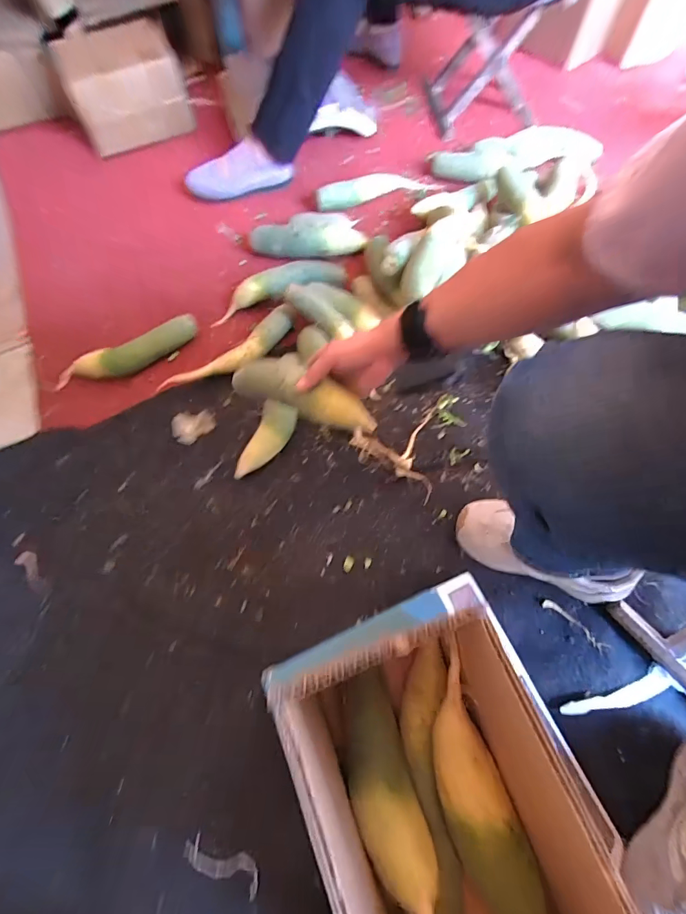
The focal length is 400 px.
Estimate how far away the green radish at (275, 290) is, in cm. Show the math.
Opposite edges: (214, 322), (345, 280)
Physical size ≈ 27.2 cm
Size in pixels = √((345 − 214)² + (322 − 280)²) = 138 px
Distance from the camera = focal length × physical size ÷ size in pixels = 400 × 27.2 ÷ 138 = 78.8 cm
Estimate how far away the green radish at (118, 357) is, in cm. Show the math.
Opposite edges: (56, 386), (197, 328)
Physical size ≈ 28.2 cm
Size in pixels = √((197 − 56)² + (386 − 328)²) = 152 px
Distance from the camera = focal length × physical size ÷ size in pixels = 400 × 28.2 ÷ 152 = 74.2 cm
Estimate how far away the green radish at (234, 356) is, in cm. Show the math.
Opposite edges: (157, 391), (288, 306)
Physical size ≈ 28.5 cm
Size in pixels = √((288 − 157)² + (391 − 306)²) = 156 px
Distance from the camera = focal length × physical size ÷ size in pixels = 400 × 28.5 ÷ 156 = 73.1 cm
